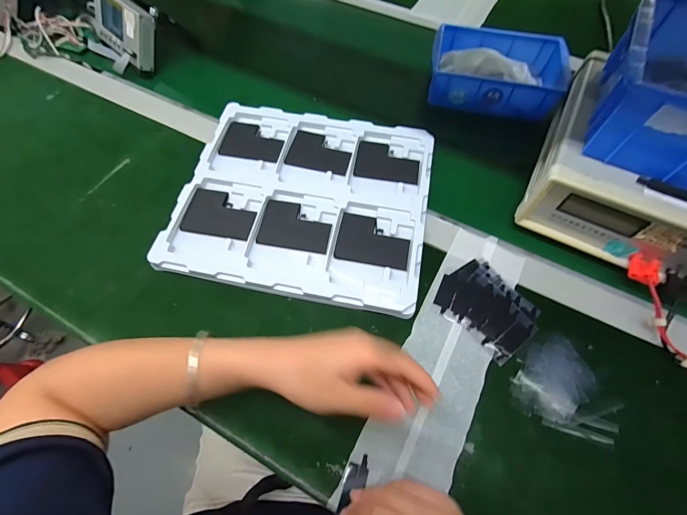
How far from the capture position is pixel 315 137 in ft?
1.59

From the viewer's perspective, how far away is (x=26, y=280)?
15.25 inches

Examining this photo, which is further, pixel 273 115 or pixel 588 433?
pixel 273 115

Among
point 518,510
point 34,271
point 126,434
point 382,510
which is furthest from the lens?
point 126,434

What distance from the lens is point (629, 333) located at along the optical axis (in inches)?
14.05

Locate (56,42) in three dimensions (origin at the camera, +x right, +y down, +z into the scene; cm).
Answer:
(-53.8, -40.2, 60.9)

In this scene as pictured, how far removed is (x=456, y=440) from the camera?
12.51 inches

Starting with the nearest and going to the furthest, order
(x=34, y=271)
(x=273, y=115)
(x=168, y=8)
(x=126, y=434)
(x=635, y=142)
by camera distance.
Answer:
(x=635, y=142)
(x=34, y=271)
(x=273, y=115)
(x=126, y=434)
(x=168, y=8)

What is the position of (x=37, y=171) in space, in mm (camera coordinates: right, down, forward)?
(-436, -123, 464)

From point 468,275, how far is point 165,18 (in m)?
0.61

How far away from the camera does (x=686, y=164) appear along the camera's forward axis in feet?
1.01

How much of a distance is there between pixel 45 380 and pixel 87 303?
0.472 ft

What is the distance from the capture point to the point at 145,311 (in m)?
0.38

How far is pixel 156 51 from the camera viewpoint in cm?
55.0

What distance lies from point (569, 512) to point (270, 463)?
0.27 m

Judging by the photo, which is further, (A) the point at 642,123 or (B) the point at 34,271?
(B) the point at 34,271

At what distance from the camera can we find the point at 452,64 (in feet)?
1.66

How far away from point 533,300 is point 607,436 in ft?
0.47

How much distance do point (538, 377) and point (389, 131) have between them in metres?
0.37

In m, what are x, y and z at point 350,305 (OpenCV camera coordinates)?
(0.007, 0.054, 0.368)

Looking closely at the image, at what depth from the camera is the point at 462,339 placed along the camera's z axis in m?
0.36

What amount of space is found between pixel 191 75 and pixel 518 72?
0.59 m
